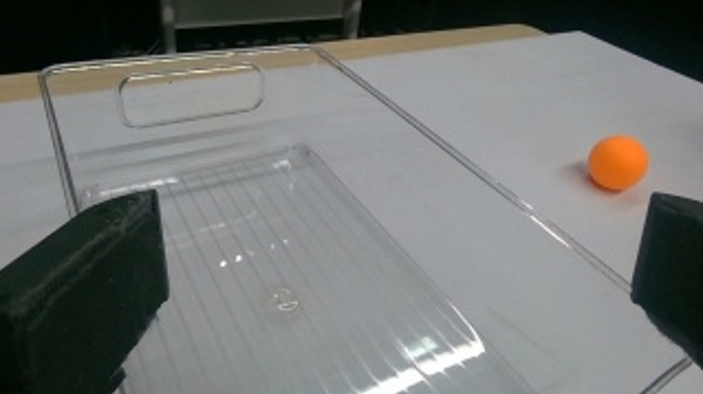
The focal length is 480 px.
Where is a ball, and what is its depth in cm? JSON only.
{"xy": [618, 163], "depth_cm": 34.0}
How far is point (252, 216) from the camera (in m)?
0.28
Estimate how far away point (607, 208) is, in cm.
34.0
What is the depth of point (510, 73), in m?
0.53
